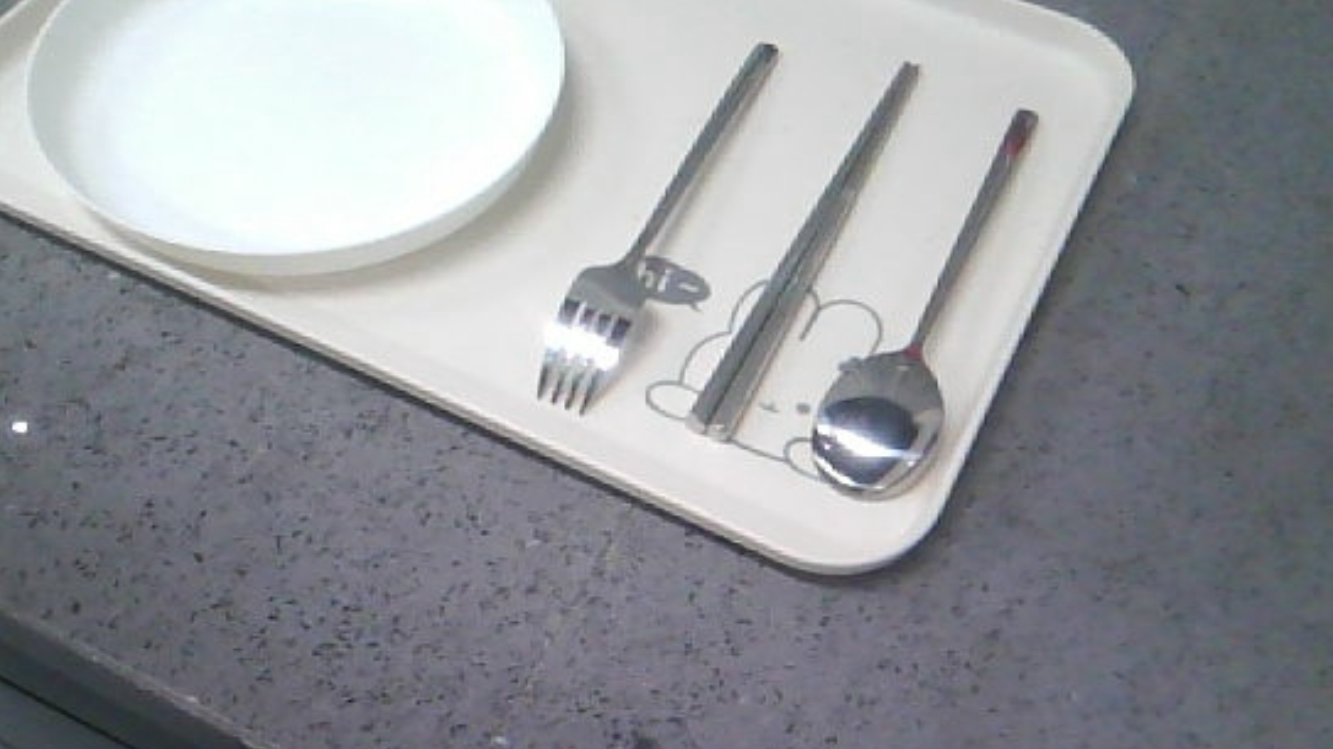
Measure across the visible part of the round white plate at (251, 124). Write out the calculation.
Actual size ≈ 17.2 cm
Edges: (33, 125), (543, 125)
Apparent size = 543 − 33 = 510 px
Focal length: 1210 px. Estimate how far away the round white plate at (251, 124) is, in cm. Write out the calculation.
Depth = focal length × actual size / apparent size = 1210 × 17.2 / 510 = 40.8 cm
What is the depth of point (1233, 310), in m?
0.401
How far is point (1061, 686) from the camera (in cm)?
33.1
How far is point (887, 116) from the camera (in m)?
0.440
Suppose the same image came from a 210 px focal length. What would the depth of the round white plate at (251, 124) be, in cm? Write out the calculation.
Depth = focal length × actual size / apparent size = 210 × 17.2 / 510 = 7.1 cm
